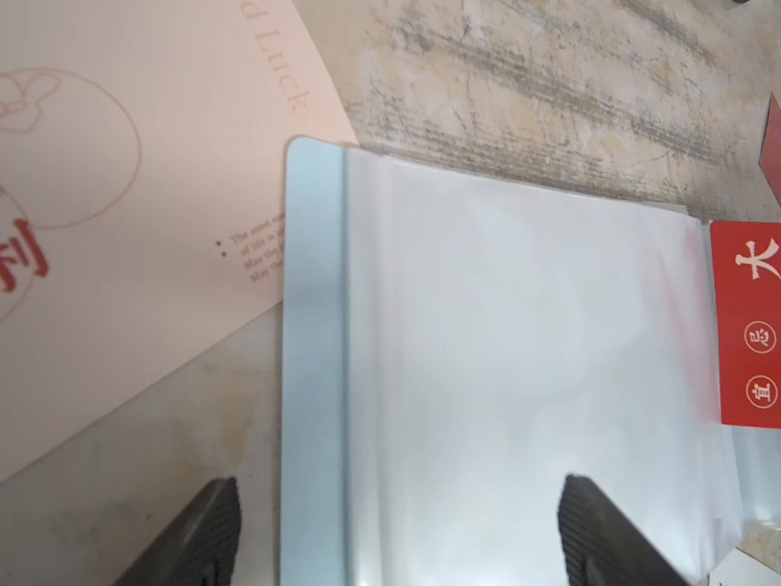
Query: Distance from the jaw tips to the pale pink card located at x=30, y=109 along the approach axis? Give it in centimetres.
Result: About 3.3 cm.
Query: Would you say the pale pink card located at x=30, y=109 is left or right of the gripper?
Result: Left.
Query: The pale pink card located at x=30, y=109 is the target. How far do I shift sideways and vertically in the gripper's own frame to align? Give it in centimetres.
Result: Left 7.6 cm, up 6.8 cm.
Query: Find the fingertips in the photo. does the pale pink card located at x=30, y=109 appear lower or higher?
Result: Higher.
